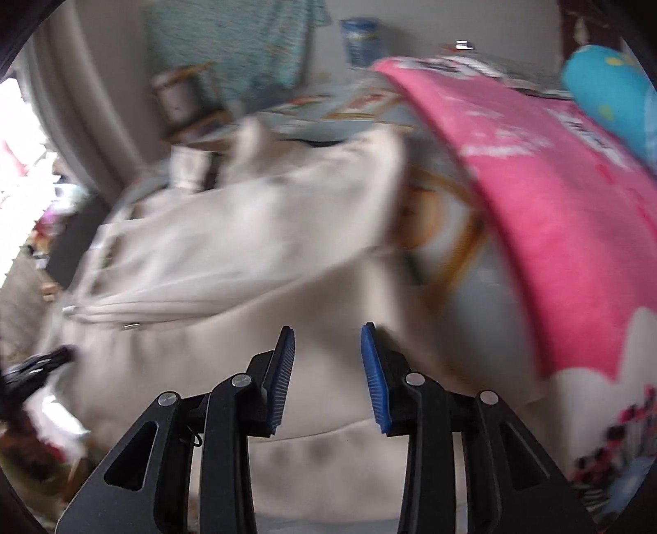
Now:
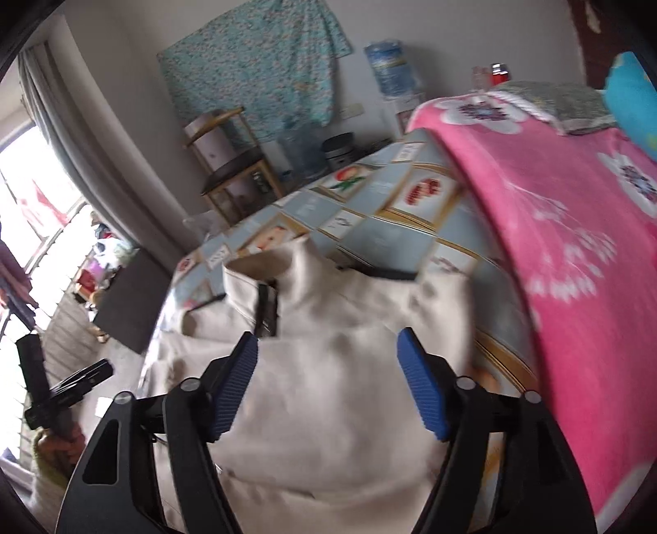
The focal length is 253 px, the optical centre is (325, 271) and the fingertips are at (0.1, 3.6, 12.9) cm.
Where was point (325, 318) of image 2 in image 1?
[266, 173]
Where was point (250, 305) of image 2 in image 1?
[194, 174]
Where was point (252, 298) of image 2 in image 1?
[196, 166]
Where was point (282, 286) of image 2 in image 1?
[228, 156]
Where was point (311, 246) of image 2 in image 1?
[263, 125]
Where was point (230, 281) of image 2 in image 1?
[177, 161]
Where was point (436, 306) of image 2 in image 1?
[371, 147]
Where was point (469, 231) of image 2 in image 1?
[406, 117]
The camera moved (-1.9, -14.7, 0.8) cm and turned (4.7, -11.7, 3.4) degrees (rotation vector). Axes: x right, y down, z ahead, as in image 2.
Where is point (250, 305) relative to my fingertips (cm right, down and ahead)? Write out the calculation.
Match in image 1: (194, 174)
Lens distortion: too large to triangulate
Estimated depth ≈ 34.6 cm
Right of the camera ≈ -10.7 cm
Down from the camera ≈ 4.7 cm
Offset = (right, down, depth) - fingertips = (-10.7, 4.7, 34.6) - (0.1, 3.6, 12.9) = (-10.8, 1.1, 21.7) cm
Is that point where the fingertips would close? no
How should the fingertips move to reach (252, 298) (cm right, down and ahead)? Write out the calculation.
Match in image 1: (196, 166)
Lens distortion: too large to triangulate
Estimated depth ≈ 34.4 cm
Right of the camera ≈ -10.3 cm
Down from the camera ≈ 3.8 cm
Offset = (right, down, depth) - fingertips = (-10.3, 3.8, 34.4) - (0.1, 3.6, 12.9) = (-10.4, 0.2, 21.5) cm
Is that point where the fingertips would close? no
